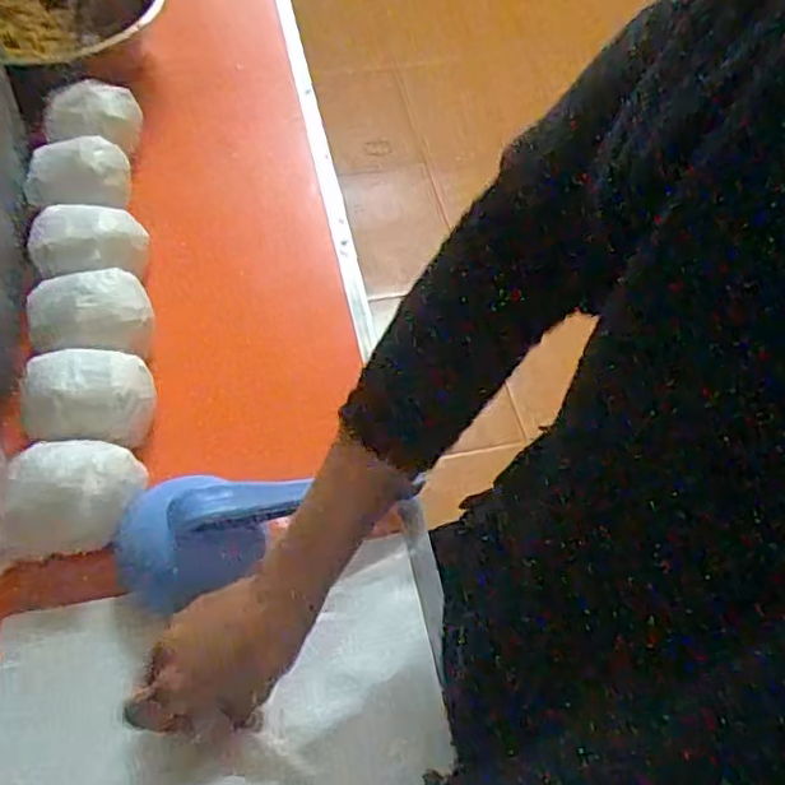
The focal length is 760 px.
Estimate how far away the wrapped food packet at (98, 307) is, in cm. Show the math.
Opposite edges: (26, 314), (154, 314)
Real size ≈ 9.9 cm
Size in pixels = 154 - 26 = 128 px
Depth = focal length × real size / size in pixels = 760 × 9.9 / 128 = 58.8 cm
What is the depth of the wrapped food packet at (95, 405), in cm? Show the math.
Opposite edges: (18, 400), (156, 400)
Real size ≈ 9.9 cm
Size in pixels = 156 - 18 = 138 px
Depth = focal length × real size / size in pixels = 760 × 9.9 / 138 = 54.5 cm
